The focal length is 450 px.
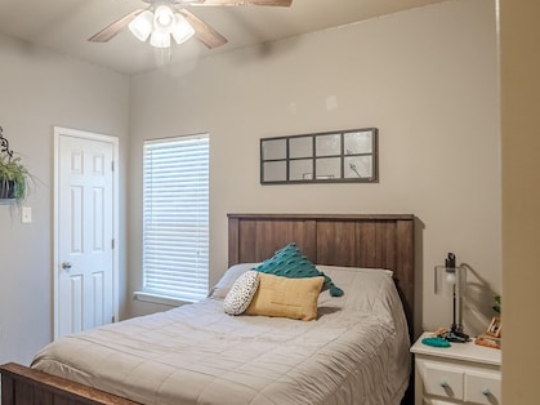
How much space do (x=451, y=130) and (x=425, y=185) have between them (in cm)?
40

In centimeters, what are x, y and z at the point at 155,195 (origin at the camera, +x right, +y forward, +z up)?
(-116, 445, 7)

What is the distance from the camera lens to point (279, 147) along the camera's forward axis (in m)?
3.76

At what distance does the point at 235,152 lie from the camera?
13.1 feet

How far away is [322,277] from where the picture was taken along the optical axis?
2.89 m

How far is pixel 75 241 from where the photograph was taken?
3.94 metres

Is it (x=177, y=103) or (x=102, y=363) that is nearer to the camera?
(x=102, y=363)

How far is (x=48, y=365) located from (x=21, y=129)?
2239 millimetres

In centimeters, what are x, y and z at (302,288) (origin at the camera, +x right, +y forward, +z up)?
(19, 279, -52)

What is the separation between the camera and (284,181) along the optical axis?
373 cm

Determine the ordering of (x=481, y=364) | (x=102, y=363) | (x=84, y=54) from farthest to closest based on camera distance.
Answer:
(x=84, y=54) → (x=481, y=364) → (x=102, y=363)

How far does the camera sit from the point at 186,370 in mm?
1794

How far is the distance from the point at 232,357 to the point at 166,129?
288 centimetres

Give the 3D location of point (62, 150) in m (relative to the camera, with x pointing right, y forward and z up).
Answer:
(-1.84, 3.83, 0.46)

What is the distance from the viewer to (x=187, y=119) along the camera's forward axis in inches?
167

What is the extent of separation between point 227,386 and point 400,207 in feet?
6.86

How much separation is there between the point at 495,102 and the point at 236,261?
2.21 m

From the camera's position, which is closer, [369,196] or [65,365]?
[65,365]

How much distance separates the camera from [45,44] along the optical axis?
3.65 m

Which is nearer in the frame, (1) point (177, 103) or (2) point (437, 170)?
(2) point (437, 170)

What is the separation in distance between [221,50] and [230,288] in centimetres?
210

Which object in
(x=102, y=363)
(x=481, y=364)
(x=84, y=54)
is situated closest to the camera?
(x=102, y=363)

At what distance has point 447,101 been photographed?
320cm
